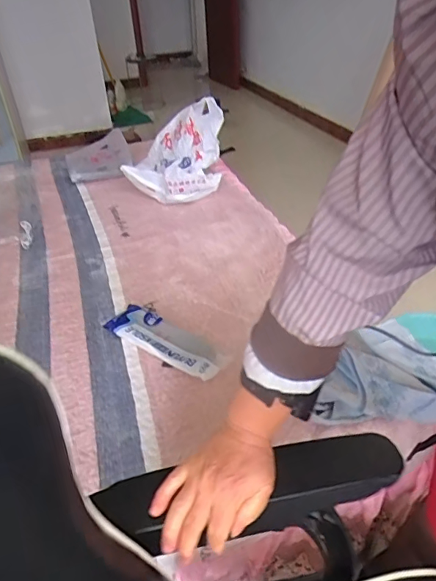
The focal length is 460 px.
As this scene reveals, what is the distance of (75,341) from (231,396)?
1.355 ft

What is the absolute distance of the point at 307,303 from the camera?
0.41 meters

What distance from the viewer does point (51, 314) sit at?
1.16 m

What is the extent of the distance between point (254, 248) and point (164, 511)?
0.97 metres

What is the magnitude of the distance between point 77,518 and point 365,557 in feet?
2.89

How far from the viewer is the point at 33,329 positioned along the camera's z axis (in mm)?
1114

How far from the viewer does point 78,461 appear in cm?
77.6

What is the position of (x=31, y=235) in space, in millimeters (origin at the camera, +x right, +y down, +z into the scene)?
(-609, -181, 1509)

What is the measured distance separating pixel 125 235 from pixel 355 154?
4.050 feet

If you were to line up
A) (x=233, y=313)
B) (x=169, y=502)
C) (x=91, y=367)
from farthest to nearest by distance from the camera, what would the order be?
1. (x=233, y=313)
2. (x=91, y=367)
3. (x=169, y=502)

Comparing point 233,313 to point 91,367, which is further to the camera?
point 233,313

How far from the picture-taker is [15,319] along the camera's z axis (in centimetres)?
114.6

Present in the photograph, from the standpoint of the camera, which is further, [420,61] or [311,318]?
[311,318]

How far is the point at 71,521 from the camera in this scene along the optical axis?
338 millimetres

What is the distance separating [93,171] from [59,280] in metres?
0.87

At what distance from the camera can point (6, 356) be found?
32.5cm

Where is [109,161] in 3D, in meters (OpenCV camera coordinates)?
(-0.488, -0.580, 2.064)

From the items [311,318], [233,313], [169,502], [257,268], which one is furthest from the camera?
[257,268]

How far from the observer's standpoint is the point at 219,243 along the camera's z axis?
1.39 meters

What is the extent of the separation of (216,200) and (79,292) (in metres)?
0.70

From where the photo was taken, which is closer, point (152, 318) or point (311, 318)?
point (311, 318)

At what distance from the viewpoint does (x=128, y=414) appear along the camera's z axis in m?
0.87

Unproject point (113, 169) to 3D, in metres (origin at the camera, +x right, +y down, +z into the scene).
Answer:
(-0.459, -0.533, 2.023)
